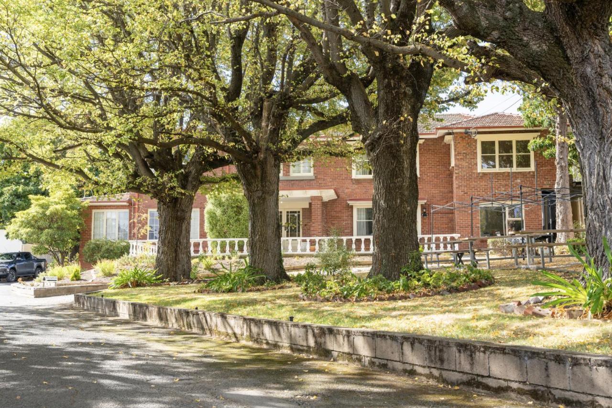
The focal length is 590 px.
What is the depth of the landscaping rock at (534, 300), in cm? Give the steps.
Opposite edges: (522, 302), (542, 301)
Real span ≈ 28.8 cm
Span in the image = √((542 − 522)² + (302 − 301)²) = 20 px
Distance from the camera = focal length × real span ÷ span in the image = 590 × 28.8 ÷ 20 = 849.6 cm
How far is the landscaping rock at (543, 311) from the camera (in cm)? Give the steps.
Opposite edges: (532, 310), (551, 314)
Real span ≈ 24.6 cm
Span in the image = √((551 − 532)² + (314 − 310)²) = 19 px
Distance from the camera = focal length × real span ÷ span in the image = 590 × 24.6 ÷ 19 = 763.9 cm
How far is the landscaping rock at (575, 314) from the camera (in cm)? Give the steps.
Opposite edges: (565, 313), (583, 313)
Real span ≈ 21.1 cm
Span in the image = 583 − 565 = 18 px
Distance from the camera = focal length × real span ÷ span in the image = 590 × 21.1 ÷ 18 = 691.6 cm
